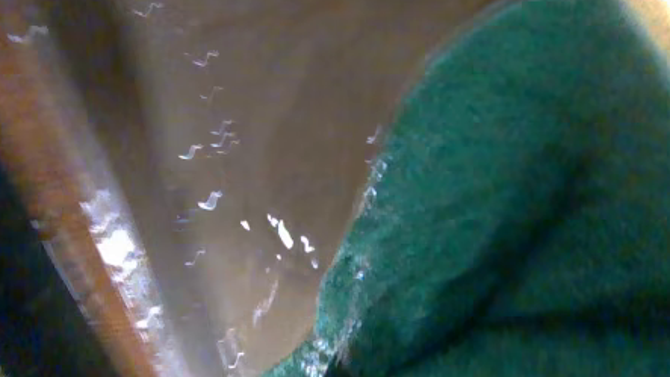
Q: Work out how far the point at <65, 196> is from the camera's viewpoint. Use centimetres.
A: 14.9
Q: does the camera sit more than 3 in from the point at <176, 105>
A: yes
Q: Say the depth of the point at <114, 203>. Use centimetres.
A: 14.8
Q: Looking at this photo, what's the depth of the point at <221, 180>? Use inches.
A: 5.5
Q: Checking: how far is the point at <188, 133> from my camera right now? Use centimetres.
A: 13.3
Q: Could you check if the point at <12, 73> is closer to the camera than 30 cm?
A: yes
